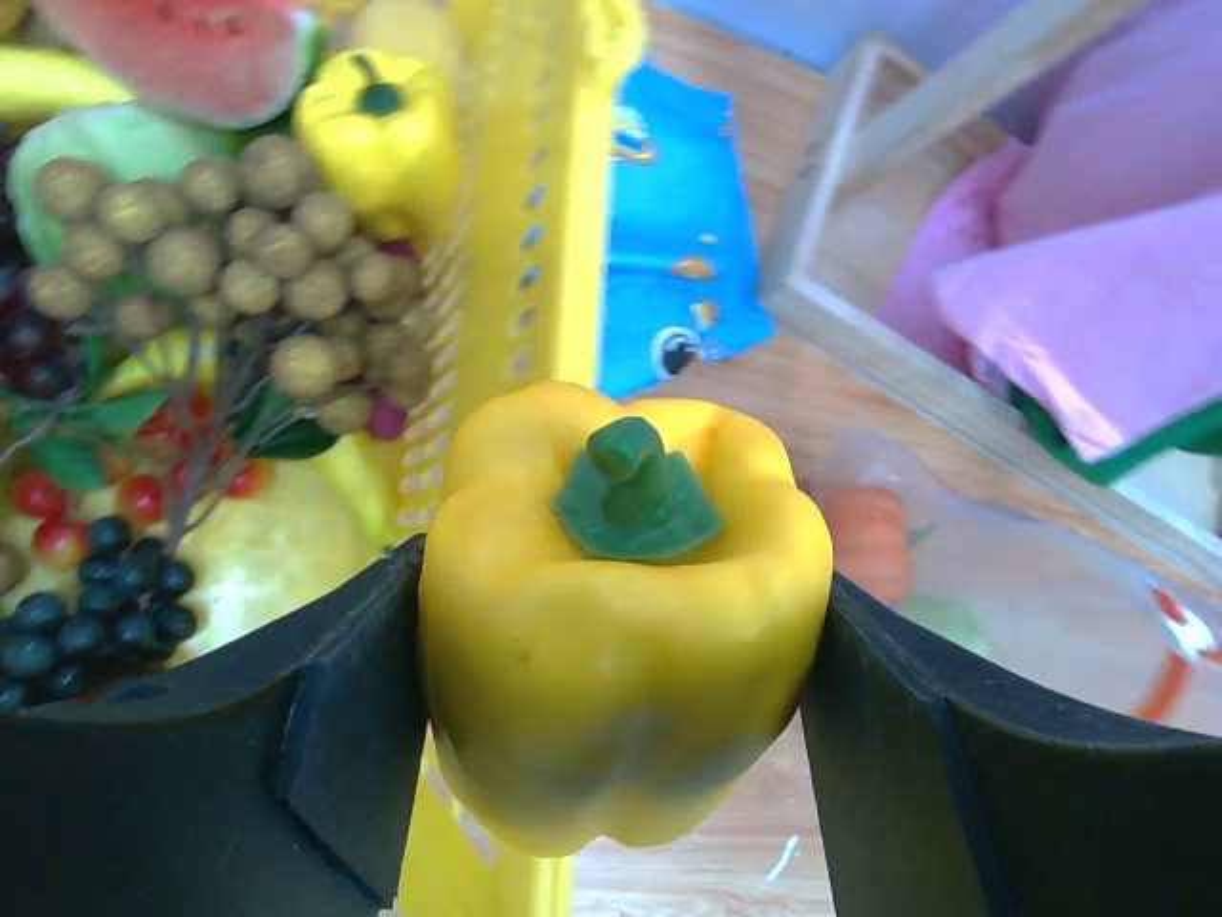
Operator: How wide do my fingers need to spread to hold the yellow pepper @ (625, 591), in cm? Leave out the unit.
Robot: 5.8
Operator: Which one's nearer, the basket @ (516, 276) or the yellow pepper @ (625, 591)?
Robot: yellow pepper
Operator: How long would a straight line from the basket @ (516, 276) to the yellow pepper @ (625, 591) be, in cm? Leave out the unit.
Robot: 19.8
